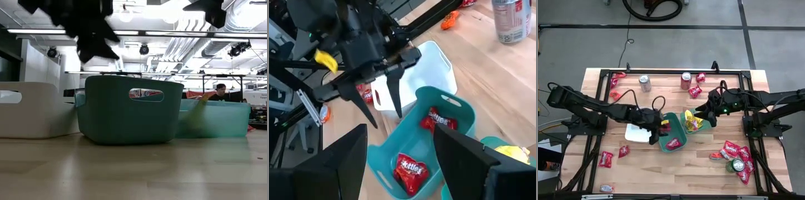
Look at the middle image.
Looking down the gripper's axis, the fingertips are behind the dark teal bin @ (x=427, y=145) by 23.6 cm.
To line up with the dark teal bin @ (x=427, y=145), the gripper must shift right.
